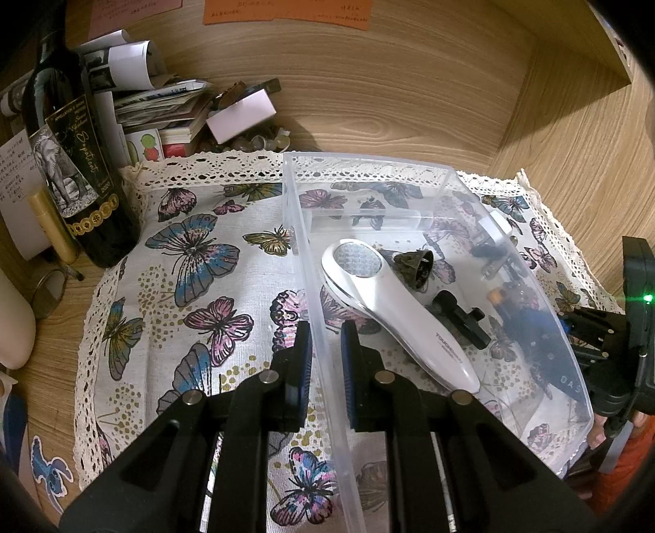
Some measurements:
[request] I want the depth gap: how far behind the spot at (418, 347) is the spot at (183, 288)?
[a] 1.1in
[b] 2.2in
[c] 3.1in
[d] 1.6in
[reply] [a]
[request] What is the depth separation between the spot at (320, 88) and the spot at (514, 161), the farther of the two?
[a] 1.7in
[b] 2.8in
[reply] [b]
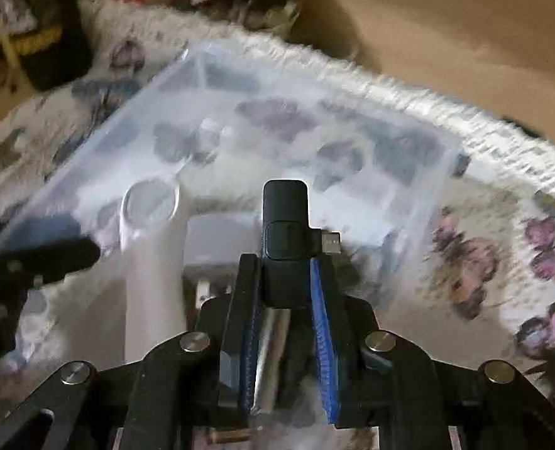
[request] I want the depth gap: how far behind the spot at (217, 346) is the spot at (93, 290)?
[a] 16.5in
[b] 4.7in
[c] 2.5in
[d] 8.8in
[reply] [b]
